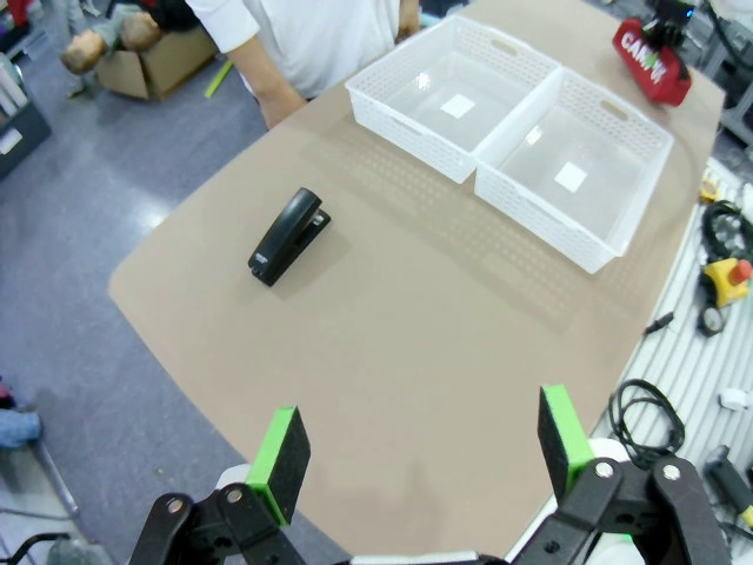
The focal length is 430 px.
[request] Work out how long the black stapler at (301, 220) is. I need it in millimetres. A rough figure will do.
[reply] 117mm
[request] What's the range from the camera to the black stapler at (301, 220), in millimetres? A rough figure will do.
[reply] 487mm
